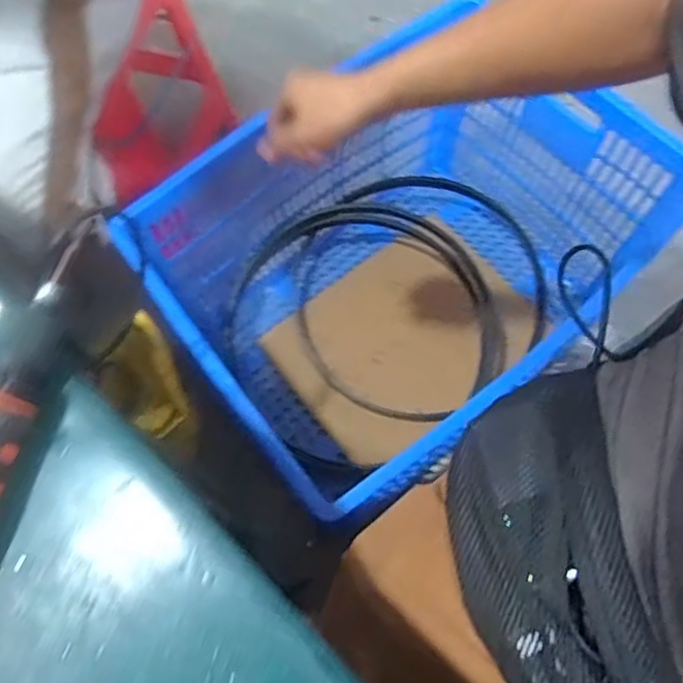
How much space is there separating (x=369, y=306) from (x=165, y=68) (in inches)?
26.37

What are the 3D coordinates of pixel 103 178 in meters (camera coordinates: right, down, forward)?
(-0.414, -0.285, 1.041)

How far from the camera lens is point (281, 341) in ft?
3.727

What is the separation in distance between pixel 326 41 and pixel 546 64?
1.255 metres

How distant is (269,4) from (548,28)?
1.391 meters

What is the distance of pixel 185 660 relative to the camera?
1.020ft

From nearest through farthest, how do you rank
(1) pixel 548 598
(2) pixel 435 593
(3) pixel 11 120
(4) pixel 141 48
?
(1) pixel 548 598, (2) pixel 435 593, (3) pixel 11 120, (4) pixel 141 48

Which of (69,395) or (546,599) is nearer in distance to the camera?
(69,395)

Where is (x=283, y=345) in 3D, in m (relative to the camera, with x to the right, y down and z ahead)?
(-0.107, 0.005, 1.133)

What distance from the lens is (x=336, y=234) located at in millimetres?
1247

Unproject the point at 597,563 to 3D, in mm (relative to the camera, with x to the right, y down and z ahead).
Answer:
(153, 132, 399)

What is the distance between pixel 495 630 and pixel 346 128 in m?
0.400

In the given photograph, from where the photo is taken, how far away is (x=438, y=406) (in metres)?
1.122

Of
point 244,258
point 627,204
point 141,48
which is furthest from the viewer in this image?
point 141,48

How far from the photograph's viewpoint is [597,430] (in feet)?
1.514

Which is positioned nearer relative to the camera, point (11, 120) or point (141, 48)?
point (11, 120)

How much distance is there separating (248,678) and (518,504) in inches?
8.71

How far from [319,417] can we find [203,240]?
0.371m

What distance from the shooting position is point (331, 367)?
1.113 metres

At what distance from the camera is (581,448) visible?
1.492 ft

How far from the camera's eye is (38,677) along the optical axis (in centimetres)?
31.3

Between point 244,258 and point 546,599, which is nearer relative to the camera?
point 546,599

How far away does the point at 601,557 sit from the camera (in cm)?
39.9
